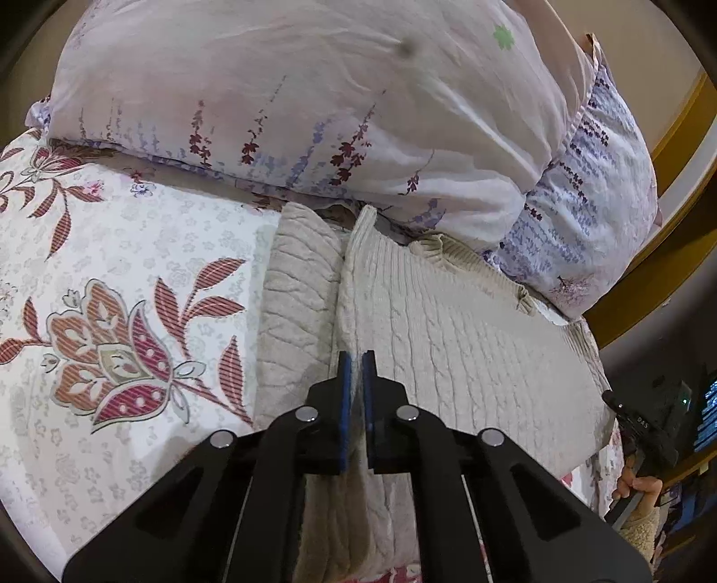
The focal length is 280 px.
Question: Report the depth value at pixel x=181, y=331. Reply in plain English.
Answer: Approximately 11.4 centimeters.

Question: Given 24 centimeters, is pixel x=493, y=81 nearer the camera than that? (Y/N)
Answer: Y

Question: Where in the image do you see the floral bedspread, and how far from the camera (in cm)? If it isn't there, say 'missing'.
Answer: x=135, y=251, 11.8 centimeters

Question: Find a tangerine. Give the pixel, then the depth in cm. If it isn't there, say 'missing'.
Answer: missing

